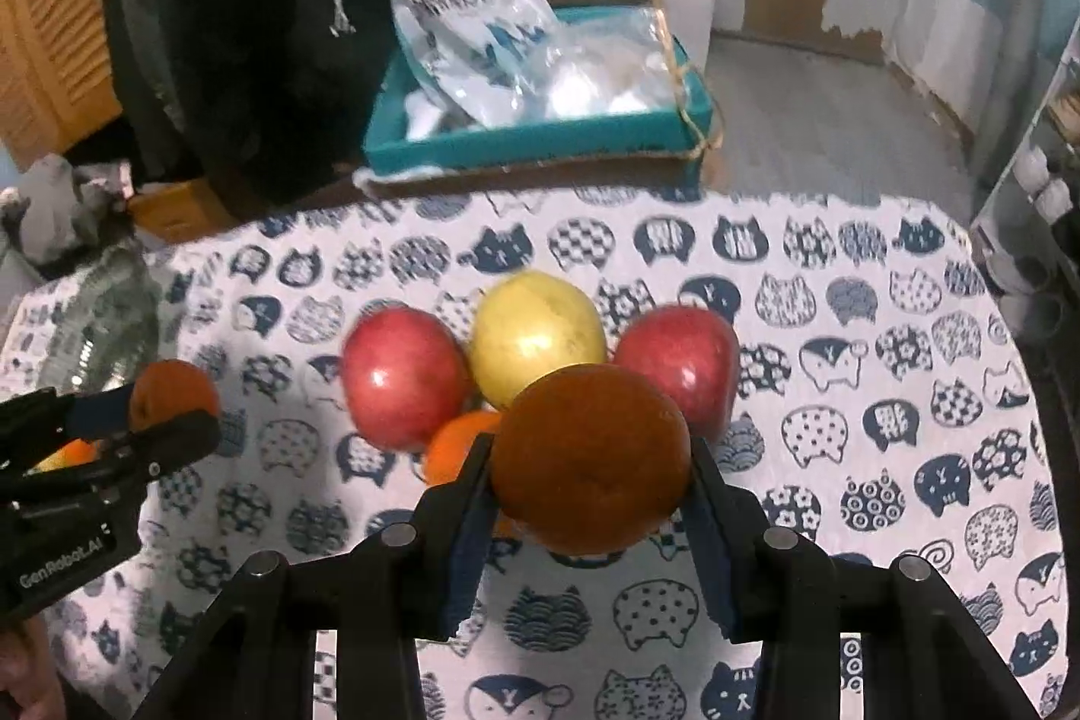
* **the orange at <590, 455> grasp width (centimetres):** 4
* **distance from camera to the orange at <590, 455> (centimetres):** 9
